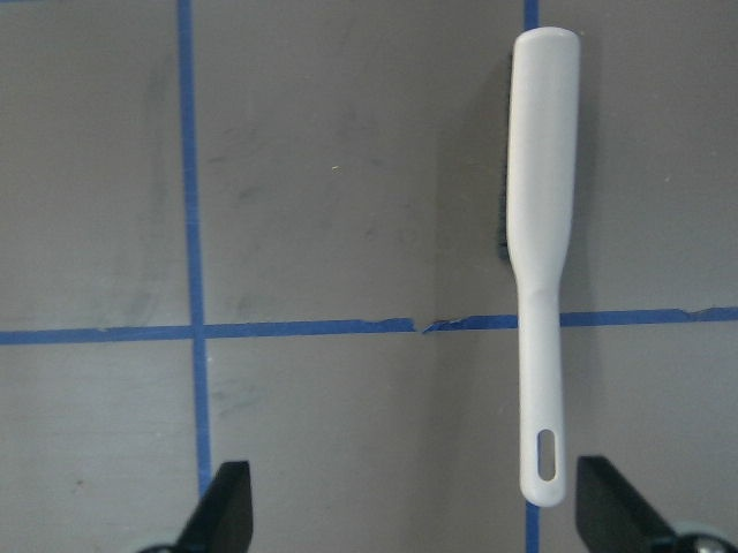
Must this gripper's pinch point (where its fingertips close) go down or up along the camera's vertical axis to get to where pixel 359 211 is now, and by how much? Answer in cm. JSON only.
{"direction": "up", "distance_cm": 10.3}

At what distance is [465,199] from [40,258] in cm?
30.3

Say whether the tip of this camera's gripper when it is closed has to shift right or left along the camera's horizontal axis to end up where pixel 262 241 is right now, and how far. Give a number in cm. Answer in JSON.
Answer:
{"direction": "left", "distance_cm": 9.1}

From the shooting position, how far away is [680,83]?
362 millimetres

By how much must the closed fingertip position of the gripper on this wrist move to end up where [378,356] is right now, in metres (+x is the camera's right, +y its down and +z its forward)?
(-0.009, 0.000, 0.221)

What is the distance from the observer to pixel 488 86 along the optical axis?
364 millimetres

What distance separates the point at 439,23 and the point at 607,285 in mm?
214

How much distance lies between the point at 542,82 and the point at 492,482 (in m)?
0.275

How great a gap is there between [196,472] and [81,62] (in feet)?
0.988

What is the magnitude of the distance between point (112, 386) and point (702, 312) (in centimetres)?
42.5

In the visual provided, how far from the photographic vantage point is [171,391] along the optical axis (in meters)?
0.384

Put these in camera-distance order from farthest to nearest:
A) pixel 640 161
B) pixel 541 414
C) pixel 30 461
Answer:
pixel 30 461 > pixel 640 161 > pixel 541 414

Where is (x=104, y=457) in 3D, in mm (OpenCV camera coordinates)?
(-199, 136, 389)

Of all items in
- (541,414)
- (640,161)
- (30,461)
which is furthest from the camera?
(30,461)

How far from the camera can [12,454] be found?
0.390 meters

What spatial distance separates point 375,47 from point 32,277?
11.42 inches

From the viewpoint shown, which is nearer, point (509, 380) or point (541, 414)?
point (541, 414)

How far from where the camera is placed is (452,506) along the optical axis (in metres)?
0.389

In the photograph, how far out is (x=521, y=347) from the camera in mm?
318

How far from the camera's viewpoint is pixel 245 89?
365 millimetres

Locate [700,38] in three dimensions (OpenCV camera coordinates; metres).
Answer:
(0.220, -0.159, 0.359)

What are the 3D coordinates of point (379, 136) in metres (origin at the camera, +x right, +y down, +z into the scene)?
(0.003, -0.094, 0.367)

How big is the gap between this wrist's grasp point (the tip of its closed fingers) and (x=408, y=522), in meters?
0.262

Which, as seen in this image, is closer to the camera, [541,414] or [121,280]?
[541,414]

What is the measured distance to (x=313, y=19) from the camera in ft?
1.184

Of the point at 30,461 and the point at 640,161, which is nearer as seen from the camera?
the point at 640,161

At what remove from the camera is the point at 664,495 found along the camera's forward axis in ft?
1.268
